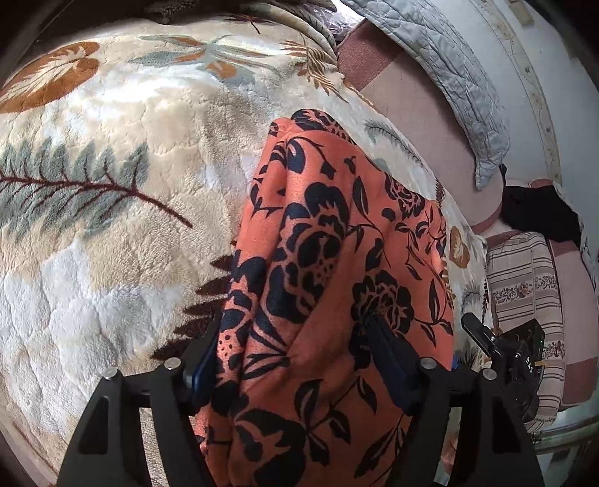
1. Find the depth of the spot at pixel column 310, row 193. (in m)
Roughly 0.104 m.
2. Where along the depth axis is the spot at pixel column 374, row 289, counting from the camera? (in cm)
Roughly 12.9 cm.
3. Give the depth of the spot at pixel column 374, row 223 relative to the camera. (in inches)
Roughly 5.8 in.
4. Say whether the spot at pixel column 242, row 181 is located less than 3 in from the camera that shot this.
No.
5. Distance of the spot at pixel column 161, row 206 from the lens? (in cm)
Roughly 10.5 cm.
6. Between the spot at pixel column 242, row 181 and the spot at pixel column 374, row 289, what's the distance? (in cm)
Roughly 10.8 cm.
